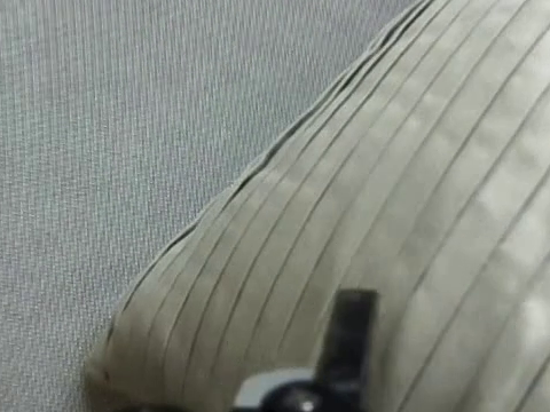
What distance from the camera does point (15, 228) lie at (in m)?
0.361

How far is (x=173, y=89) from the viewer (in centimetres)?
37.6

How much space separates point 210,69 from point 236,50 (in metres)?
0.014

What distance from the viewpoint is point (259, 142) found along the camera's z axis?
37.0 centimetres

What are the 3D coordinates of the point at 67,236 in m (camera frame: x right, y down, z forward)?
(-0.082, 0.013, 0.360)

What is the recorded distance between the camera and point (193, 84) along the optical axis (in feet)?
1.235

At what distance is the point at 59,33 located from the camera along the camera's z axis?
0.382 metres

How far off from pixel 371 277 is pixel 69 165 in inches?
7.72

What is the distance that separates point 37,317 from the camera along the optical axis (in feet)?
1.160

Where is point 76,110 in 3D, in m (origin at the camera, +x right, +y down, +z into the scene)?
(-0.080, -0.039, 0.373)

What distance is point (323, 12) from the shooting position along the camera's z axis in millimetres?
384

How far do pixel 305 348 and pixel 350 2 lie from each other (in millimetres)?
215

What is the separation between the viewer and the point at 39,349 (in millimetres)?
351

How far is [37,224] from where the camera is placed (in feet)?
1.186

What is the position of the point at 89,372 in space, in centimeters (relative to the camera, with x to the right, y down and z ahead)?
(-7.1, 6.6, 34.5)

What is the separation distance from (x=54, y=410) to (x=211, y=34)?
16.9 cm
